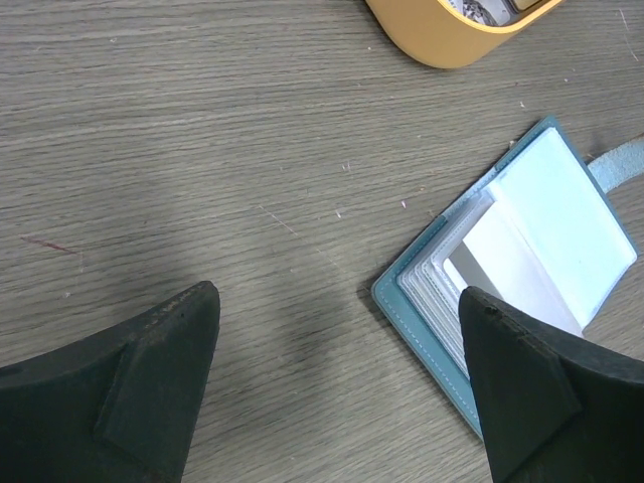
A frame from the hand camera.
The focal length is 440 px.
The distance from the camera to pixel (303, 58) comes out to 8 in.
The nearer to the camera, of pixel (455, 370) and pixel (164, 360), is pixel (164, 360).
A straight line from pixel (567, 419) to pixel (303, 58) would be 7 in long.
Checking pixel (224, 96) against pixel (501, 203), the farther from the camera turns out to be pixel (501, 203).
For pixel (567, 419) versus pixel (31, 232), the deeper object is pixel (31, 232).
